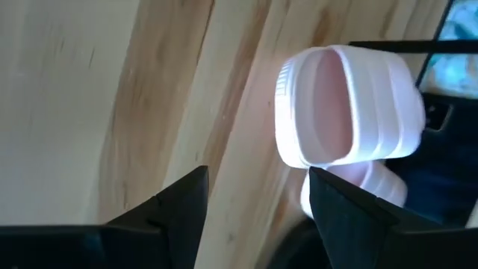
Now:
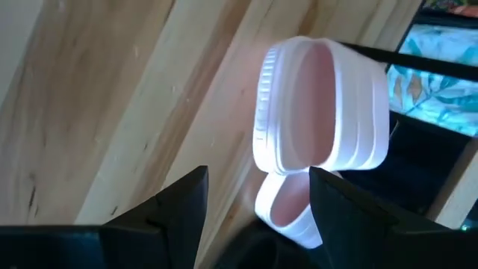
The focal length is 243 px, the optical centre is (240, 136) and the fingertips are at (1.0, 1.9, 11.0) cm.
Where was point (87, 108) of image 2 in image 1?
[152, 134]
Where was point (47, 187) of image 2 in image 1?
[134, 191]
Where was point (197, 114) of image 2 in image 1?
[233, 127]
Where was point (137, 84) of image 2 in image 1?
[183, 111]
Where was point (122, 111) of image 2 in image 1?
[176, 133]
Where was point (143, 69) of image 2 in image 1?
[185, 100]
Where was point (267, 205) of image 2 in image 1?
[308, 202]
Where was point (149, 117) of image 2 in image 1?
[196, 135]
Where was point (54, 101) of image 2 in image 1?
[132, 133]
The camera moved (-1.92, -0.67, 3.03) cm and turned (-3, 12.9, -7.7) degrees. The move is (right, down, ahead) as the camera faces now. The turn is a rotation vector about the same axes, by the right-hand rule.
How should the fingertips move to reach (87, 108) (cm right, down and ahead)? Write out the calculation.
Same point in image 1: (152, 134)
Lens distortion: small
Without the rotation = (152, 134) rotated by (3, -12.9, 7.7) degrees = (85, 103)
Disparity in y = 103 - 108 = -5 px, too small to triangulate
Estimated depth: about 11.0 cm
Right of the camera = (x - centre x) * depth / focal length = (87 - 240) * 11.0 / 243 = -6.9 cm
Down from the camera = (y - centre y) * depth / focal length = (108 - 136) * 11.0 / 243 = -1.3 cm
From the fingertips = (right, down, depth) - fingertips = (-6.9, -1.3, 11.0) - (1.0, 1.9, 11.0) = (-7.9, -3.2, 0.0) cm
Between the fingers? no
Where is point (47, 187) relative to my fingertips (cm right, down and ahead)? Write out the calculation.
Same point in image 1: (134, 191)
Lens distortion: small
Without the rotation = (134, 191) rotated by (3, -12.9, 7.7) degrees = (55, 164)
Disparity in y = 164 - 187 = -23 px
Pixels from centre = 164 - 136 = 28 px
Depth = (focal length * move down - pixels from centre * move ahead) / disparity = (243 * (-0.67) - 28 * 3.03) / (-23) = (-162.81 - 84.84) / (-23) = -247.65 / (-23) = 10.8 cm
Right of the camera = (x - centre x) * depth / focal length = (47 - 240) * 10.8 / 243 = -8.6 cm
Down from the camera = (y - centre y) * depth / focal length = (187 - 136) * 10.8 / 243 = 2.3 cm
From the fingertips = (right, down, depth) - fingertips = (-8.6, 2.3, 10.8) - (1.0, 1.9, 11.0) = (-9.6, 0.4, -0.2) cm
Between the fingers? no
